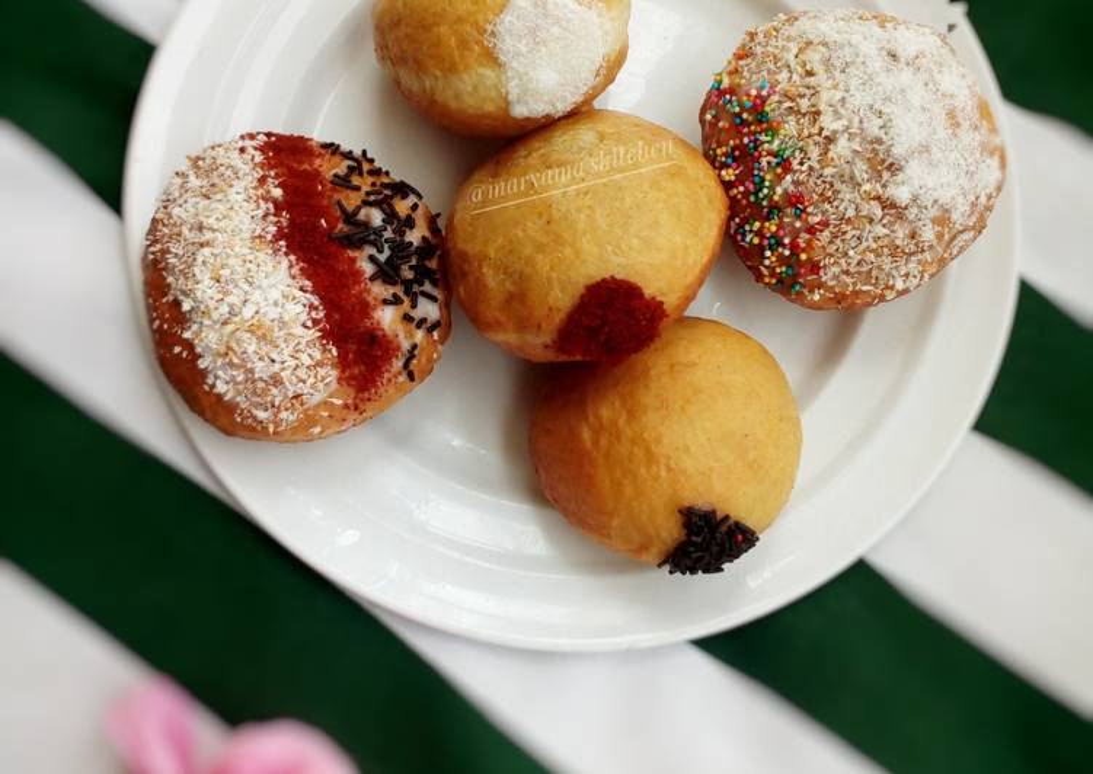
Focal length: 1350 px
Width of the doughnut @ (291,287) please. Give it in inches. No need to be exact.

3 in.

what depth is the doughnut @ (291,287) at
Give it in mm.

337 mm.

